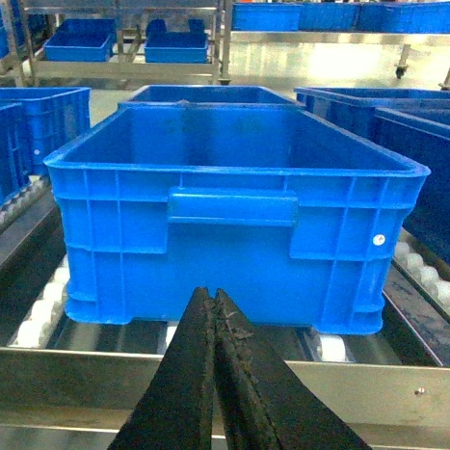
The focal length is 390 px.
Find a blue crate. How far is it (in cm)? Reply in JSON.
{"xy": [263, 203], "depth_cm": 29.9}
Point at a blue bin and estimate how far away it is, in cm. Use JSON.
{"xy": [345, 107], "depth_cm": 76.7}
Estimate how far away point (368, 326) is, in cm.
36.1
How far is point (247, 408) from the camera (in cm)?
6.4
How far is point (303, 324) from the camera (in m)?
0.367
